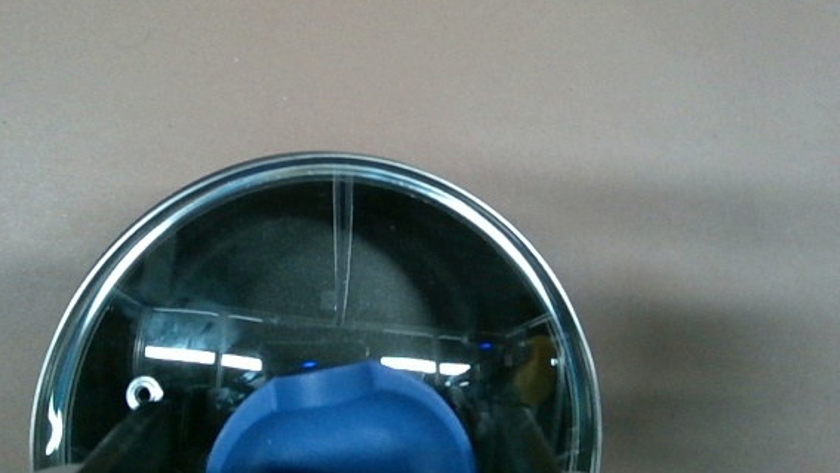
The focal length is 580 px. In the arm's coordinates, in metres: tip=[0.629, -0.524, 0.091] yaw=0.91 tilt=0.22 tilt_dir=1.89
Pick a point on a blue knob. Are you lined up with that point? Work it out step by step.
Blue knob: at (335, 472)
Spot straight below the gripper: (334, 440)
Gap right in the picture ≈ -0.002 m
Gap up in the picture ≈ 0.004 m
Picture right, in the arm's axes = (cos(yaw), sin(yaw)) = (cos(0.91), sin(0.91)) = (0.614, 0.790)
Picture up, in the arm's axes = (-sin(yaw), cos(yaw)) = (-0.790, 0.614)
Move = gap right * picture right + gap up * picture up = -0.002 * (0.614, 0.790) + 0.004 * (-0.790, 0.614) = (-0.004, 0.001) m
New position = tip + move = (0.629, -0.524) + (-0.004, 0.001) = (0.625, -0.523) m
Length of the move = sqrt((-0.004)^2 + 0.001^2) = 0.004 m
Lined up (within 0.02 m)? 0.004 < 0.02, so yes
